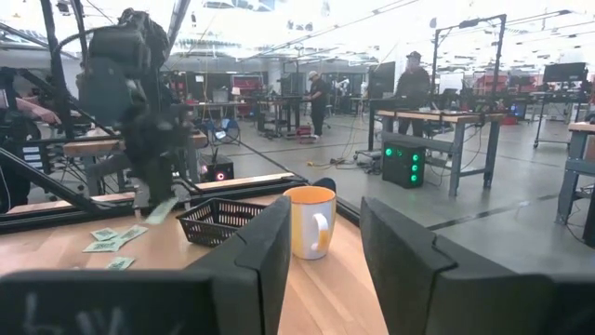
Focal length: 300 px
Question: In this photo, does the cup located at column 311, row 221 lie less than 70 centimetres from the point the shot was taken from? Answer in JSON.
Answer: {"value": true}

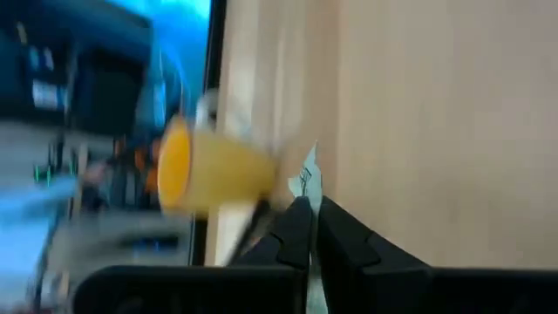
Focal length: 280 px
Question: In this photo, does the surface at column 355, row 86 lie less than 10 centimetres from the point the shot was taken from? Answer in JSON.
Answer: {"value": false}

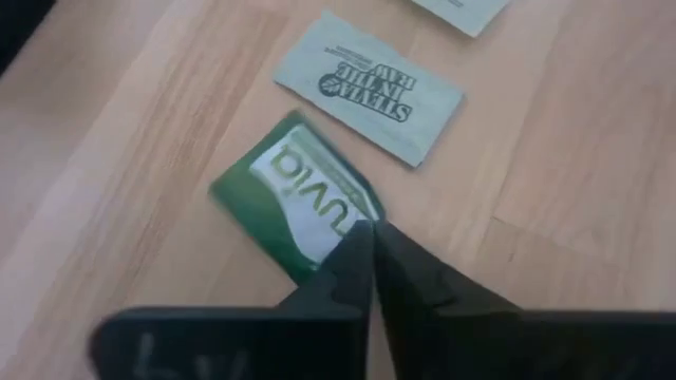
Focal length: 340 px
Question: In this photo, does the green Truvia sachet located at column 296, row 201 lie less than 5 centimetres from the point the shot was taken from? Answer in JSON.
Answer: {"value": false}

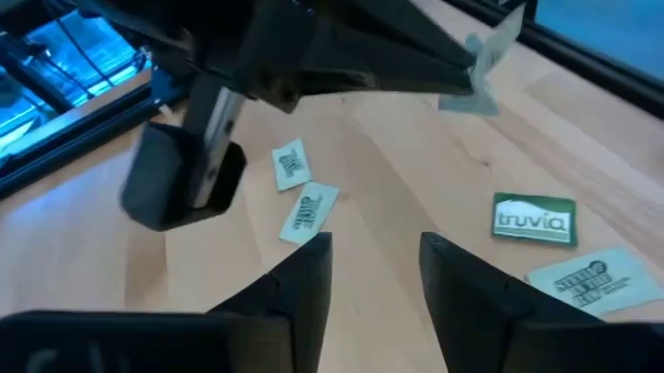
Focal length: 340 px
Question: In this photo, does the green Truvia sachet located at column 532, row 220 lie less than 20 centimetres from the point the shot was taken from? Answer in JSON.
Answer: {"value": false}

